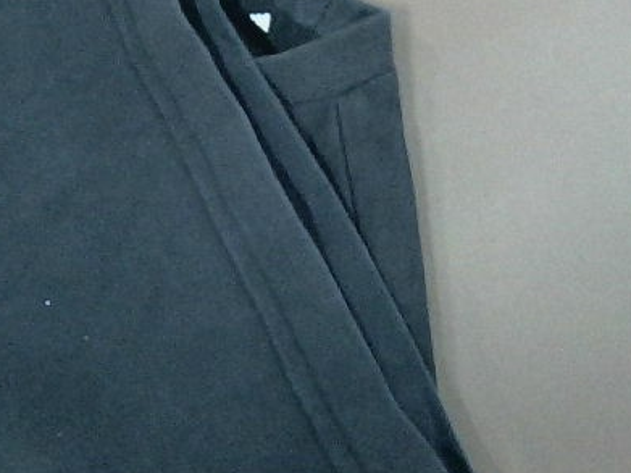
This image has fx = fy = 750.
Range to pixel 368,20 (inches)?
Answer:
8.3
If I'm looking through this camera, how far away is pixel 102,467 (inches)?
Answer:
8.1
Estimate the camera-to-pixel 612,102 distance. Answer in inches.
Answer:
8.1
